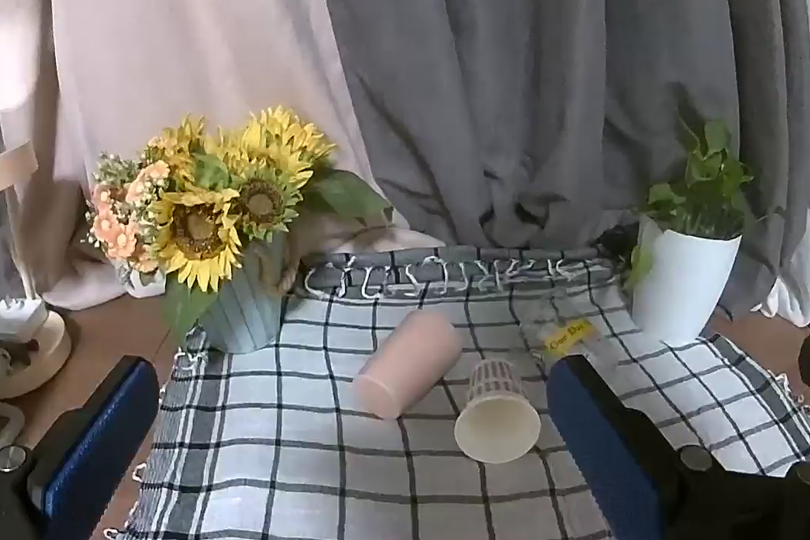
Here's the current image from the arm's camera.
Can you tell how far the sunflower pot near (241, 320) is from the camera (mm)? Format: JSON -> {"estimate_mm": 528}
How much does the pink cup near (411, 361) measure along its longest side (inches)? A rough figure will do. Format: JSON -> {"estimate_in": 5}
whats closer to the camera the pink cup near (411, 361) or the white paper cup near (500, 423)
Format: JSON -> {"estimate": "white paper cup"}
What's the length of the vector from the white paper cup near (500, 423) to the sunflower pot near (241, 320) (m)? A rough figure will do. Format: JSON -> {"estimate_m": 0.31}
